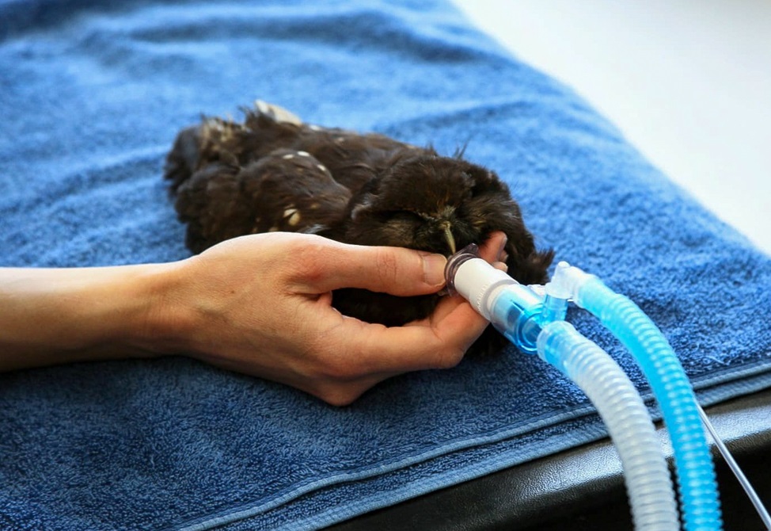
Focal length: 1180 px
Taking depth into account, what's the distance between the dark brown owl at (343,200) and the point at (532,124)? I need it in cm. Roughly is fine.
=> About 21 centimetres
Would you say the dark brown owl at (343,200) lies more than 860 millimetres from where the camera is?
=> No
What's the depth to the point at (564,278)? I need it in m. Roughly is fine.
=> About 0.45 metres
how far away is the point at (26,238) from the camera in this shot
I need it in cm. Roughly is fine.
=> About 63 centimetres
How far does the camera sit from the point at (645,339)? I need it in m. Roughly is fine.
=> About 0.42 metres
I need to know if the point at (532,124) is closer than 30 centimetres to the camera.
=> No
